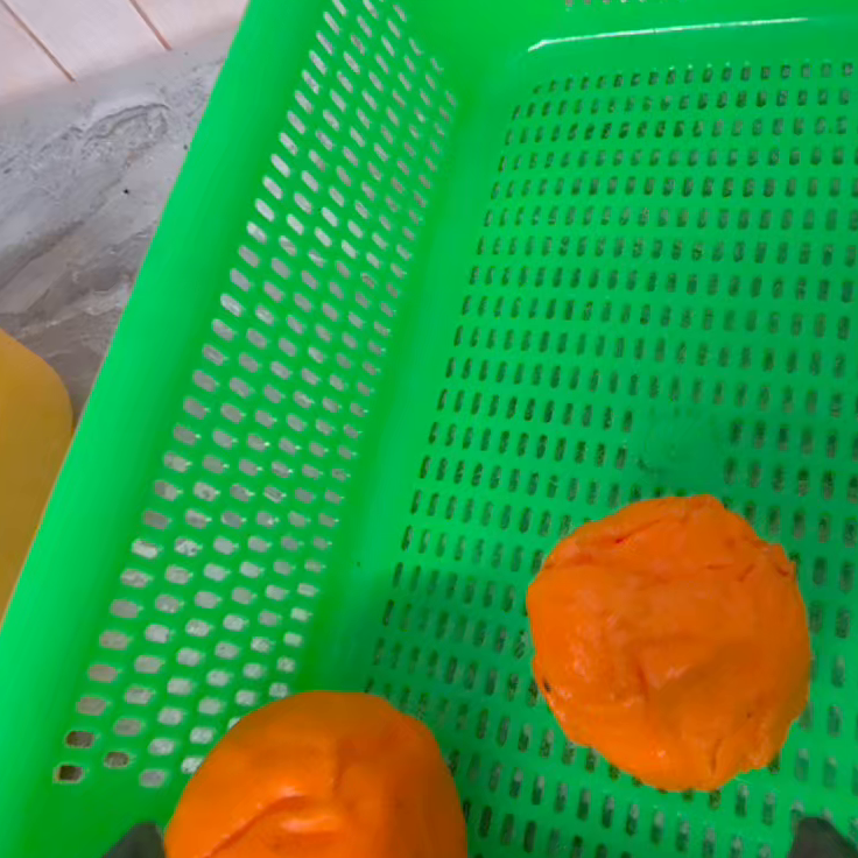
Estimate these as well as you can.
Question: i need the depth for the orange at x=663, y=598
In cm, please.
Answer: Roughly 17.5 cm from the viewpoint.

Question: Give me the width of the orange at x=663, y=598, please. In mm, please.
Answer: Close to 63 mm.

